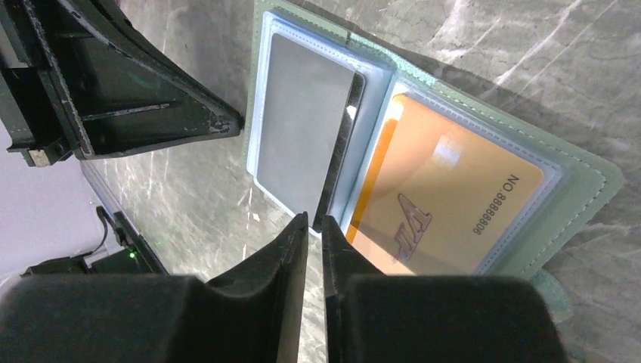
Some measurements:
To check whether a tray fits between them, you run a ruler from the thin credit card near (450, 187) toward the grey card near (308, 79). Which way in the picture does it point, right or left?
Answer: left
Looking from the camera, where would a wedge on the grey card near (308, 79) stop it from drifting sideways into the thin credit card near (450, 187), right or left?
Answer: right
